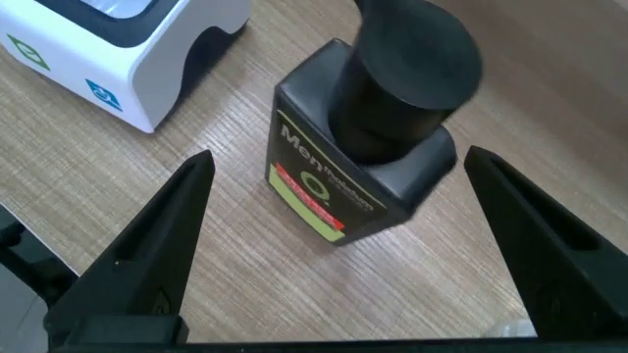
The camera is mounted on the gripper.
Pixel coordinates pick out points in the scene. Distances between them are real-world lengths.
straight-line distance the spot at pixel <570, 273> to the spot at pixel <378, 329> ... 14.5 cm
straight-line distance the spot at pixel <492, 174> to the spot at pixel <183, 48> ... 16.4 cm
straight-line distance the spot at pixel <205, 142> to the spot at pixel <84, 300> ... 14.8 cm
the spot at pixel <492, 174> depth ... 10.6 cm
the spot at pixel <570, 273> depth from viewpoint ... 7.3 cm
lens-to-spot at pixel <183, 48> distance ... 17.6 cm
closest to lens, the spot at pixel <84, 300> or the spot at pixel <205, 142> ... the spot at pixel <84, 300>
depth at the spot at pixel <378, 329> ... 19.7 cm
